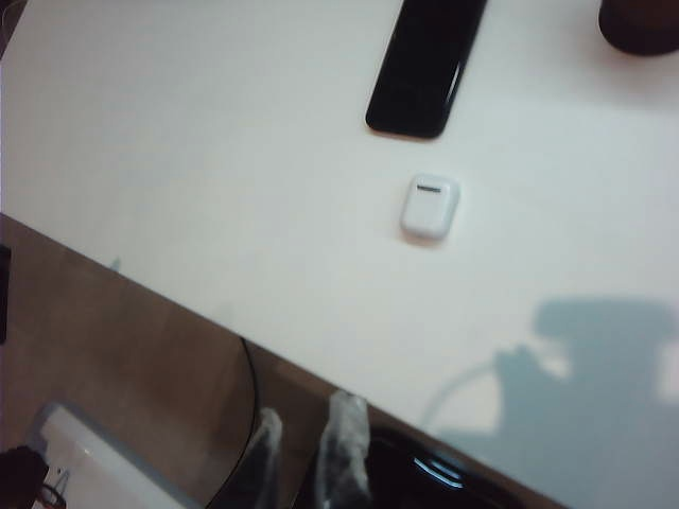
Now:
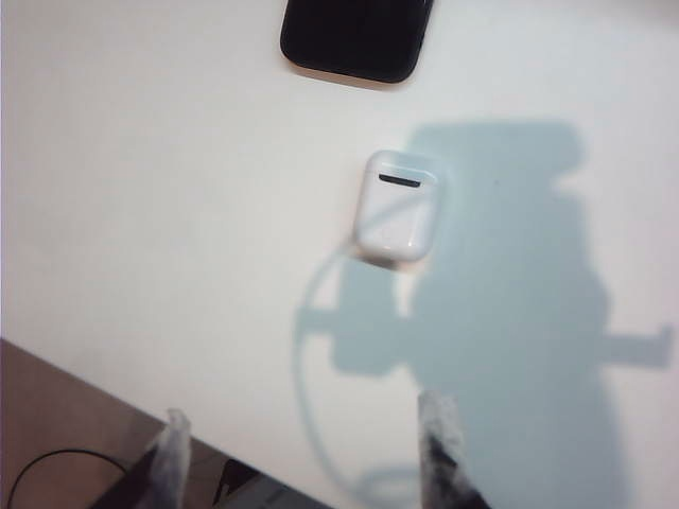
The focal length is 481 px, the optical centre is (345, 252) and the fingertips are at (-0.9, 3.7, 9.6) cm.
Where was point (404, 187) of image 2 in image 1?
[432, 192]
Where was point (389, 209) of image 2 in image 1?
[422, 204]
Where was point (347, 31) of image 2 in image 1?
[405, 110]
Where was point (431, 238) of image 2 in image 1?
[447, 225]
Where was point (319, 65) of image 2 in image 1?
[387, 129]
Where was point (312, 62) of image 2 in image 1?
[383, 127]
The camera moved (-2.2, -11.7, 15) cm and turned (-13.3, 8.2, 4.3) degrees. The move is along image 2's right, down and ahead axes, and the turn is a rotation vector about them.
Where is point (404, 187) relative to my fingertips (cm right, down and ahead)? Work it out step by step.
Match in image 1: (432, 192)
Lens distortion: small
Corrected for the turn = (432, 192) rotated by (13.3, -8.2, -4.3) degrees = (356, 71)
Shift in y = 71 - 187 = -116 px
Pixels from centre = 71 - 252 = -181 px
Depth = (focal length × move down - pixels from centre × move ahead) / shift = (481 × (-11.7) - (-181) × 15) / (-116) = (-5627.7 - (-2715)) / (-116) = -2912.7 / (-116) = 25.1 cm
Right of the camera = (x - centre x) × depth / focal length = (404 - 345) × 25.1 / 481 = 3.1 cm
Down from the camera = (y - centre y) × depth / focal length = (187 - 252) × 25.1 / 481 = -3.4 cm
From the fingertips = (right, down, depth) - fingertips = (3.1, -3.4, 25.1) - (-0.9, 3.7, 9.6) = (4.0, -7.1, 15.5) cm
Is that point where the fingertips would close? no
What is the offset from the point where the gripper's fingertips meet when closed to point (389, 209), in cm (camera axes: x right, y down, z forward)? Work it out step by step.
Match in image 1: (422, 204)
Lens distortion: small
Corrected for the turn = (422, 204) rotated by (13.3, -8.2, -4.3) degrees = (346, 84)
Shift in y = 84 - 209 = -125 px
Pixels from centre = 84 - 252 = -168 px
Depth = (focal length × move down - pixels from centre × move ahead) / shift = (481 × (-11.7) - (-168) × 15) / (-125) = (-5627.7 - (-2520)) / (-125) = -3107.7 / (-125) = 24.9 cm
Right of the camera = (x - centre x) × depth / focal length = (389 - 345) × 24.9 / 481 = 2.3 cm
Down from the camera = (y - centre y) × depth / focal length = (209 - 252) × 24.9 / 481 = -2.2 cm
From the fingertips = (right, down, depth) - fingertips = (2.3, -2.2, 24.9) - (-0.9, 3.7, 9.6) = (3.2, -5.9, 15.3) cm
Is that point where the fingertips would close? no
